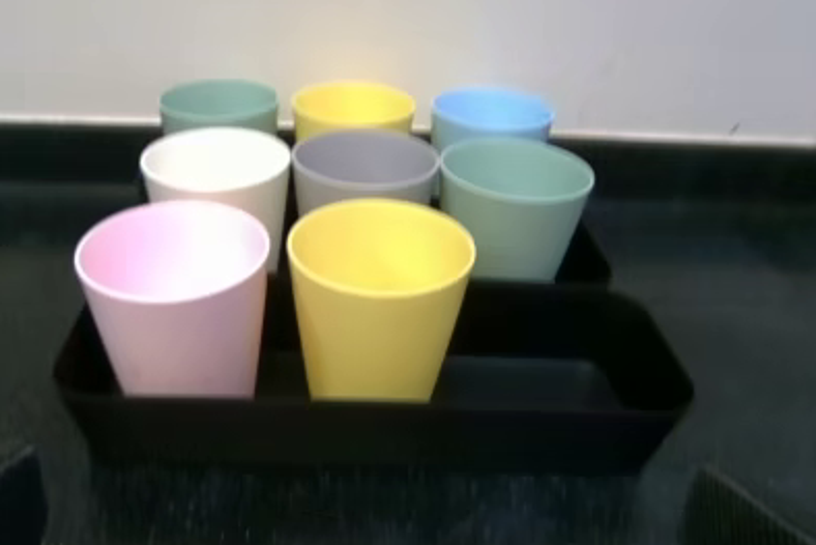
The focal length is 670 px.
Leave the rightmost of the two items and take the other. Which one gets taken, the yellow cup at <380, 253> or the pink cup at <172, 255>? the pink cup
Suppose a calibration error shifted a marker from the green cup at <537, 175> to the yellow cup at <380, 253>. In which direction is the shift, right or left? left
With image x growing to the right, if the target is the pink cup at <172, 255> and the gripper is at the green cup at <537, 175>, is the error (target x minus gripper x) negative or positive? negative
